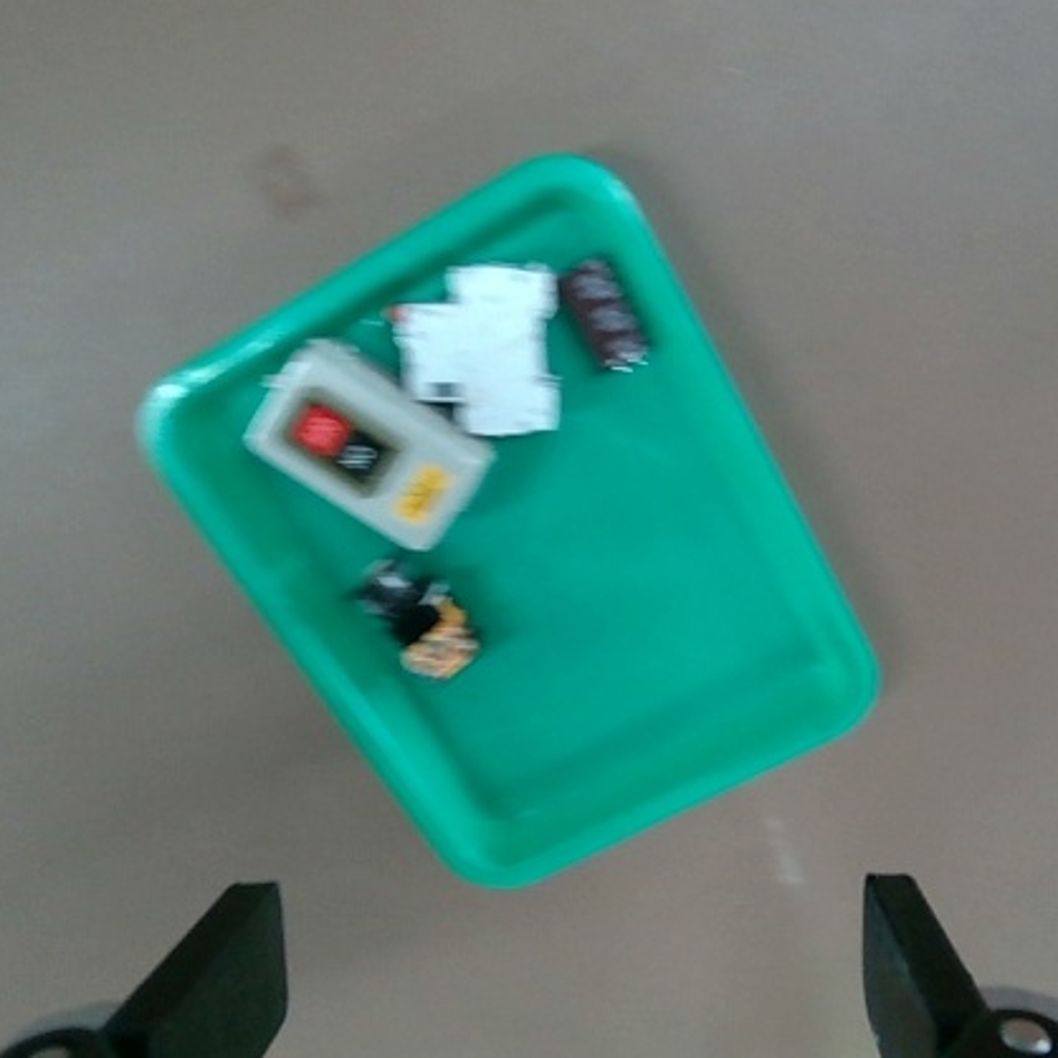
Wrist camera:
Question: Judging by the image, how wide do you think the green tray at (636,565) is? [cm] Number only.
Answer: 26.0

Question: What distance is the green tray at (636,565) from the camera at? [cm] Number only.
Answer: 52.1

